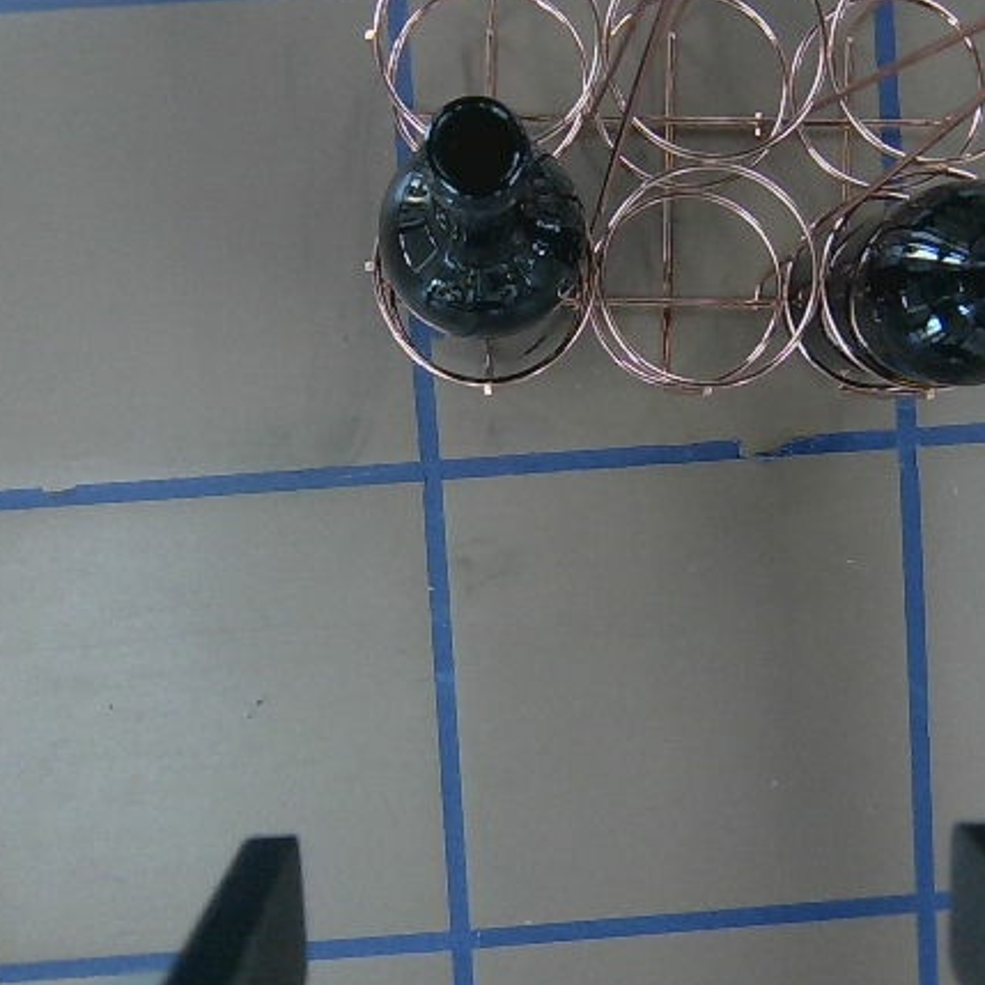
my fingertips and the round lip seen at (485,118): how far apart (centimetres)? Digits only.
18.2
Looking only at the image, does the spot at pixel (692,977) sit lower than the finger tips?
yes
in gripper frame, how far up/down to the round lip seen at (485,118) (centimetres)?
up: 13.5
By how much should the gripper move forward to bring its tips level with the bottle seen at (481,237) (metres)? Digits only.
0.171
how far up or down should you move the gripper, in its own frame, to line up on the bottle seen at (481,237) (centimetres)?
up: 11.1
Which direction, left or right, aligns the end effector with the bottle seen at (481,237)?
left
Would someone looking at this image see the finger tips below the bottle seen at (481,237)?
yes
